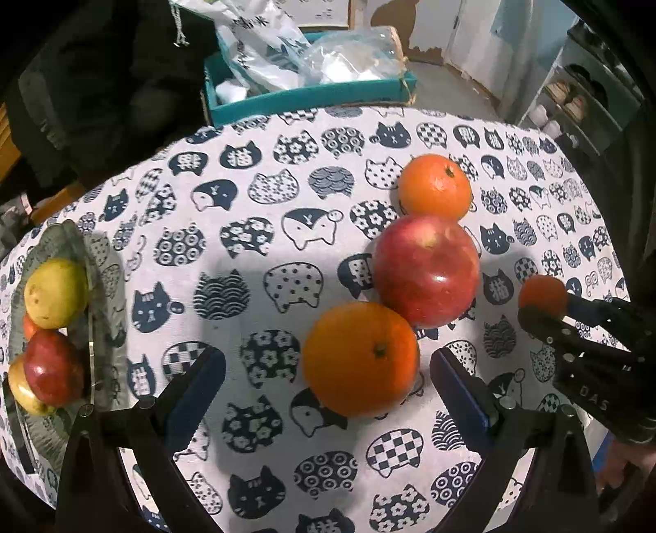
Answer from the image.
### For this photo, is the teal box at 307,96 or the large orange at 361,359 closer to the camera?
large orange

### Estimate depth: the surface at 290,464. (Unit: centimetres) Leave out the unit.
12.6

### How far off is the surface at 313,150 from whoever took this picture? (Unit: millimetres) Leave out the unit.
212

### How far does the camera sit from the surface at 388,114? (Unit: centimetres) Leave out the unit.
22.5

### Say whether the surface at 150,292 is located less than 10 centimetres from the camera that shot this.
no

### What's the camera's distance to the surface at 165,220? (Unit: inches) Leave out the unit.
6.5

